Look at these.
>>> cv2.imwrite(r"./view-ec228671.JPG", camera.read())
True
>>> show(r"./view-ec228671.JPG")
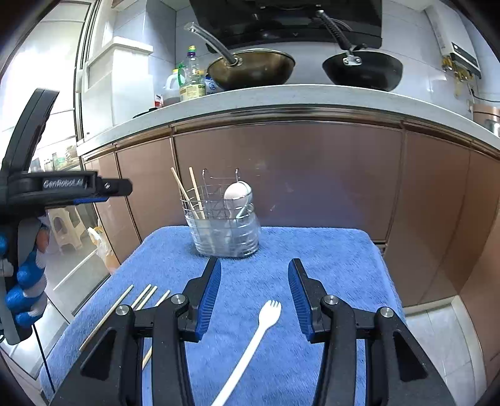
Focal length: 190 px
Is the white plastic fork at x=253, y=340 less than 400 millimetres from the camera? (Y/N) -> Y
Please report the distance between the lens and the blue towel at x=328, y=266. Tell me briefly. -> Looks like 337 millimetres.
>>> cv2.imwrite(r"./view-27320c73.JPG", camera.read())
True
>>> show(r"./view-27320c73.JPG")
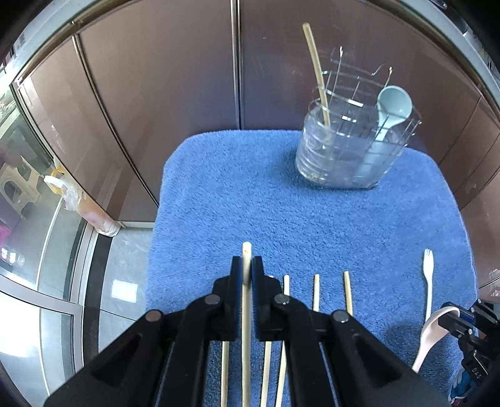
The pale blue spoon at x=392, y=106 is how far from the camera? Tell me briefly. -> 162 millimetres or so.
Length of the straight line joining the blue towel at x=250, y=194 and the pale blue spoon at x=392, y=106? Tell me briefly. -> Best guess: 224 millimetres.
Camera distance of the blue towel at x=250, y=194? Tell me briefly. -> Close to 242 millimetres.
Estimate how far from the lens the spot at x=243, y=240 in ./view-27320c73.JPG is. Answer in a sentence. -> The spot at x=243, y=240 in ./view-27320c73.JPG sits about 212 millimetres away.
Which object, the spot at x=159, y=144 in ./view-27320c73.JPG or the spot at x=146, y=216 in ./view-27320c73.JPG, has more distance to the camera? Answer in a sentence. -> I think the spot at x=146, y=216 in ./view-27320c73.JPG.
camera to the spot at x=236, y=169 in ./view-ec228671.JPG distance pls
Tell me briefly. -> Close to 444 millimetres.
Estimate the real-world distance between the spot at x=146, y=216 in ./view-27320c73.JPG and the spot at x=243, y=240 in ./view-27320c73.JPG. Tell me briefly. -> Straight line: 525 millimetres.
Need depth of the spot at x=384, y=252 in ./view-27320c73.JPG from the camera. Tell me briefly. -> About 197 millimetres from the camera.
